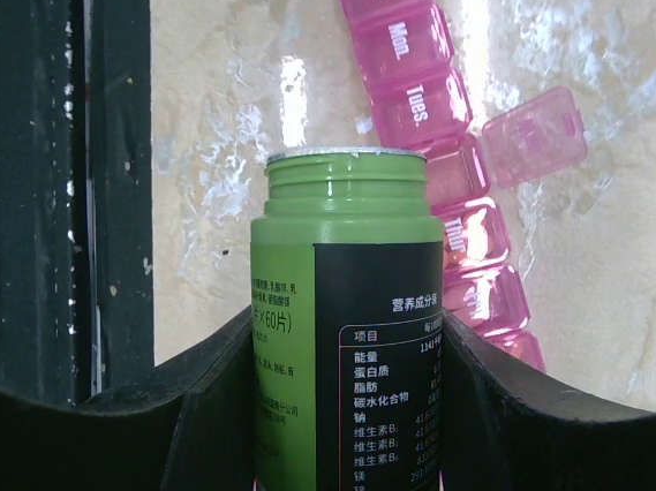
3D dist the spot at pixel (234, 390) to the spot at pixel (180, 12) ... 206 mm
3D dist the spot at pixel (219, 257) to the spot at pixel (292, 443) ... 138 mm
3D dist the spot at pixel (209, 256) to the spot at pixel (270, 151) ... 59 mm
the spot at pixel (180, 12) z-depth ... 231 mm
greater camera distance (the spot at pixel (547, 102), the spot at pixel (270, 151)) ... the spot at pixel (270, 151)
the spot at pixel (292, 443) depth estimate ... 100 mm
